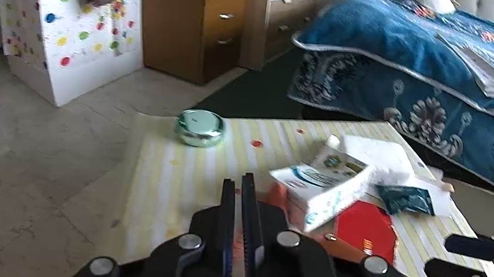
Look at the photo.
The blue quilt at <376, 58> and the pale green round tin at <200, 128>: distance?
0.379 m.
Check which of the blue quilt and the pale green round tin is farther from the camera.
The blue quilt.
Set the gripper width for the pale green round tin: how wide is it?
0.068 m.
